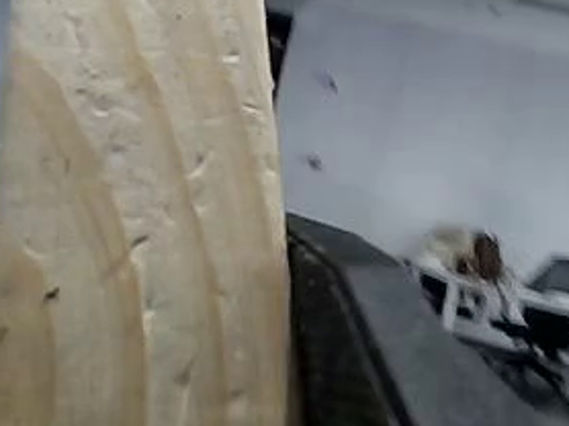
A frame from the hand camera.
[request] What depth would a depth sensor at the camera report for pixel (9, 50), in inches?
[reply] ~3.3 in
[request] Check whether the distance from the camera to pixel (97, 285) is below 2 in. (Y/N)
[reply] N
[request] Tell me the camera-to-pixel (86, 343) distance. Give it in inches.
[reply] ~3.0 in
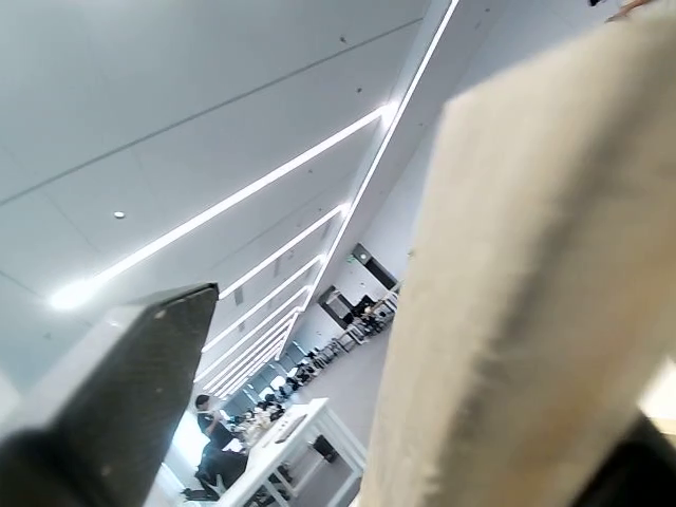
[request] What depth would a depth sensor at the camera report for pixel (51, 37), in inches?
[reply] ~51.4 in
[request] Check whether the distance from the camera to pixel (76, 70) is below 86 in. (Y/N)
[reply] Y
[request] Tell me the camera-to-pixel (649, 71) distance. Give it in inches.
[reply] ~1.4 in
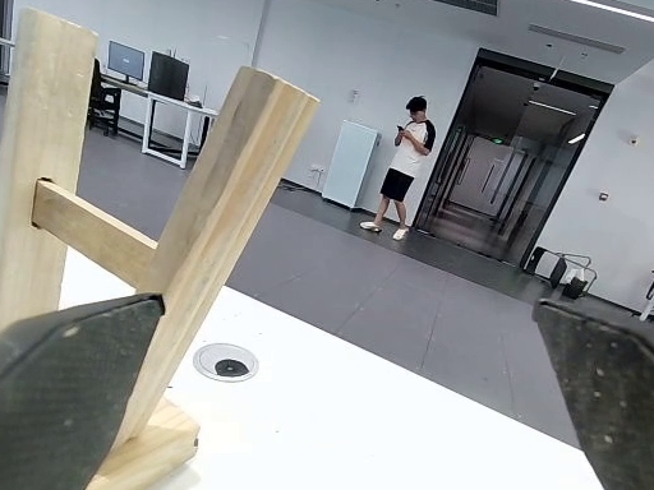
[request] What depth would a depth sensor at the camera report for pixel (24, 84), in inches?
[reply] ~9.2 in
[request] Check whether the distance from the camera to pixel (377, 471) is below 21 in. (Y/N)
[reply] Y
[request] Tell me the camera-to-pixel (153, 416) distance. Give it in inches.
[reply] ~9.8 in
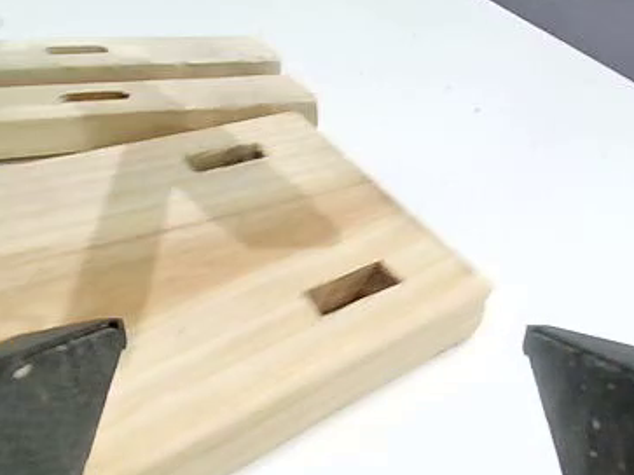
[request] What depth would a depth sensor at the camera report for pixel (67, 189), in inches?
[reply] ~7.7 in
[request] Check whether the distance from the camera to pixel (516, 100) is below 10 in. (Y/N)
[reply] N
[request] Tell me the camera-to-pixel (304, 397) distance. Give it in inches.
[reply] ~5.9 in
